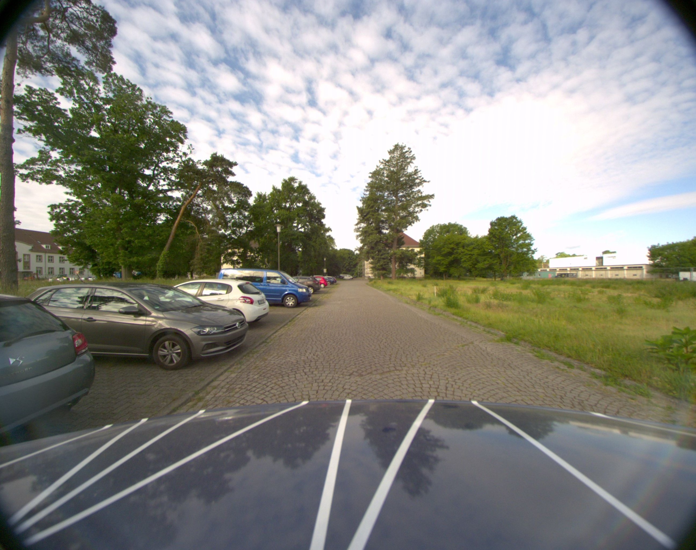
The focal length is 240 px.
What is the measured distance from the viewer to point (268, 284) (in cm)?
1276

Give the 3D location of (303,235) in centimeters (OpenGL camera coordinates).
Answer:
(-1083, 986, -5726)

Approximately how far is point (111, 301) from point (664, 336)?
12.4 meters

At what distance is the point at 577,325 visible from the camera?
24.8 feet

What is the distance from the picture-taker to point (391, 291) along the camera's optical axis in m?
23.3

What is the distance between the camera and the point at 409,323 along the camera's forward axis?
28.0 ft

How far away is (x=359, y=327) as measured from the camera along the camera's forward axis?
309 inches

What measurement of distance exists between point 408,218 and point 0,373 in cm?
5091

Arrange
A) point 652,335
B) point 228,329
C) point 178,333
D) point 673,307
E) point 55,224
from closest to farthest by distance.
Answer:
1. point 178,333
2. point 228,329
3. point 652,335
4. point 673,307
5. point 55,224

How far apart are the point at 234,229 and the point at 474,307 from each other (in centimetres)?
5151

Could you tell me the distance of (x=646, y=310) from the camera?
9878 millimetres

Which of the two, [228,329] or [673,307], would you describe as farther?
[673,307]

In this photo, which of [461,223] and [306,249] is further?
[461,223]

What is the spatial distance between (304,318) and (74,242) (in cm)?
6379

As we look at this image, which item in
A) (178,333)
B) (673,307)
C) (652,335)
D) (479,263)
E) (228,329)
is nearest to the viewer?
(178,333)

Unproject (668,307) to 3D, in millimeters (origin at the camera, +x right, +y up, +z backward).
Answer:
(13067, -1213, -10010)

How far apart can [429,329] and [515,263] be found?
41.5 m

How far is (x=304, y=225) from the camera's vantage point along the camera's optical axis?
64351 mm

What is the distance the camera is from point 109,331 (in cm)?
409

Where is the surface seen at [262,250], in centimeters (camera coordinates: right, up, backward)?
(-1806, 573, -5072)

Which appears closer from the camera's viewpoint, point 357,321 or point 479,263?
point 357,321

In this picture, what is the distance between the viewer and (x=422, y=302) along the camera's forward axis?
554 inches

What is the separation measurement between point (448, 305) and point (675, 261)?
123 metres
